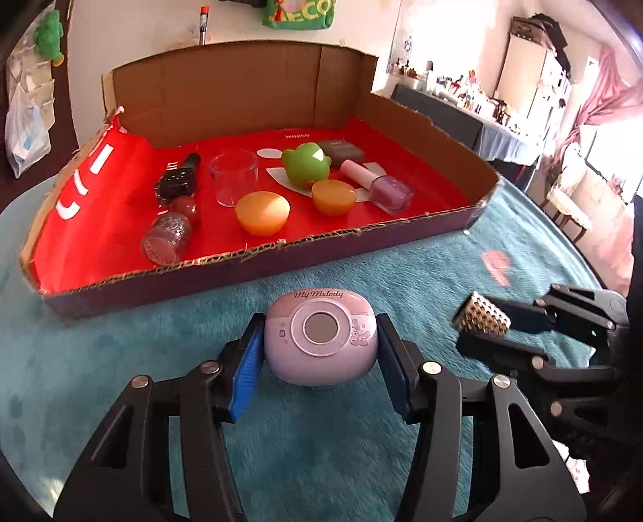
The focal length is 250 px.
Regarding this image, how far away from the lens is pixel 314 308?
0.104m

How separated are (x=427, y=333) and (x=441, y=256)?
78 mm

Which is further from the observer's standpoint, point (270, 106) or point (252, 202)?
point (270, 106)

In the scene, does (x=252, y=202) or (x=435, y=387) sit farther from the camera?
(x=252, y=202)

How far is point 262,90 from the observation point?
0.893ft

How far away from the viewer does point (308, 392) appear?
0.357ft

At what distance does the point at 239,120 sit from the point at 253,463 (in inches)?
14.18

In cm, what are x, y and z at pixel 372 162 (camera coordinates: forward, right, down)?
(28.8, 6.6, -11.6)

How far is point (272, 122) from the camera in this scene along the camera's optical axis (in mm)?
313

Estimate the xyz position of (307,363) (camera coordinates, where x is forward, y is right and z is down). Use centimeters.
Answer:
(9.4, -0.5, 4.3)

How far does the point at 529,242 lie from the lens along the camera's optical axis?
0.762 ft

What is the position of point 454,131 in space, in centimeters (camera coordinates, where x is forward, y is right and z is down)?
(98.7, 67.5, -62.4)

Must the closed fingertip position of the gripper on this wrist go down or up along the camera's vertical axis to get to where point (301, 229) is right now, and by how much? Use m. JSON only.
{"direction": "up", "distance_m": 0.055}

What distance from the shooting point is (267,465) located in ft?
0.262

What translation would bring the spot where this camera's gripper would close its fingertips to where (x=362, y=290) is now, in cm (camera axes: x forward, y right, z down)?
(2.6, 2.8, -1.3)

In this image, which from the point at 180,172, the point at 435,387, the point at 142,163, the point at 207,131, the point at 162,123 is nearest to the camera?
the point at 435,387

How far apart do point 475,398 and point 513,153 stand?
1745 mm

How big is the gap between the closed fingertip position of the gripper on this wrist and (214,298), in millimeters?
63

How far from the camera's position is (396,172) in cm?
27.4

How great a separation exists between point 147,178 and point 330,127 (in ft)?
0.898

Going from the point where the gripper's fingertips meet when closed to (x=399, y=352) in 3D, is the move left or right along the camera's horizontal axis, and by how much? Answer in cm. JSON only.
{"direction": "right", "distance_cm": 3.1}

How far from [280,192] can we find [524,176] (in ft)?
7.277

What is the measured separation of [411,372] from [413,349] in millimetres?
15

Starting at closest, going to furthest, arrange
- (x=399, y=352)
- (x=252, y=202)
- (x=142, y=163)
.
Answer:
1. (x=399, y=352)
2. (x=252, y=202)
3. (x=142, y=163)

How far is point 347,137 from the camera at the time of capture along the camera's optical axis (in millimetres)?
339

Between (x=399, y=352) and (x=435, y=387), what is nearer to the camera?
(x=435, y=387)

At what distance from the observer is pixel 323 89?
30.0 centimetres
